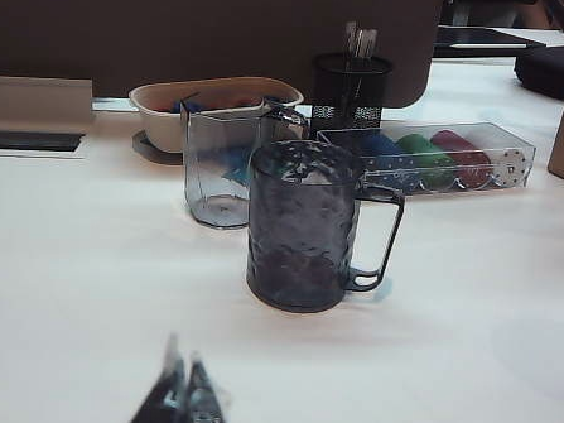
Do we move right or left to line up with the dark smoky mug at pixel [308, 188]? right
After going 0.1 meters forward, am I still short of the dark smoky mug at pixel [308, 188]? yes
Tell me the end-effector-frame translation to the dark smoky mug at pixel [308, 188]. right: 0.048 meters, down: 0.127 meters and forward: 0.228 meters
